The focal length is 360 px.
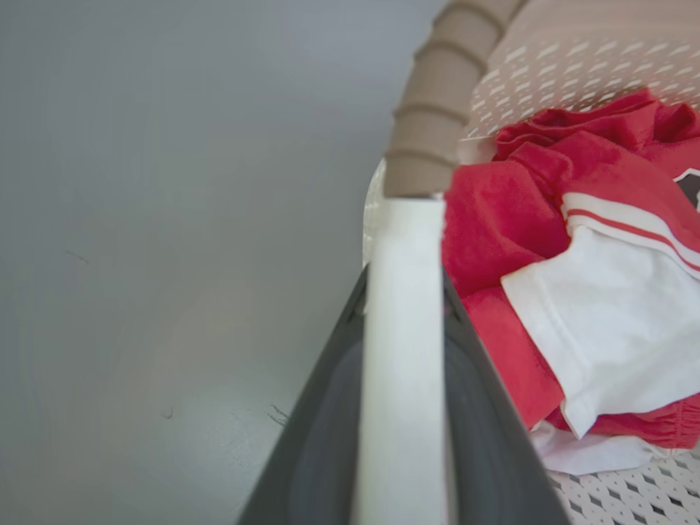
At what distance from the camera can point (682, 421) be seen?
0.540 feet

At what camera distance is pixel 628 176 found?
0.13m

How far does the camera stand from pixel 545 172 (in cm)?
14.5

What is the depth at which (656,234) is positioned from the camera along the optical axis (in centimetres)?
12.5

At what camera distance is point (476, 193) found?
14.2 cm

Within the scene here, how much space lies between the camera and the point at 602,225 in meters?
0.12

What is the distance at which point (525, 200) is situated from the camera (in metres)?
0.14

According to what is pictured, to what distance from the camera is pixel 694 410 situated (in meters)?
0.16

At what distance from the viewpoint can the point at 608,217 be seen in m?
0.12
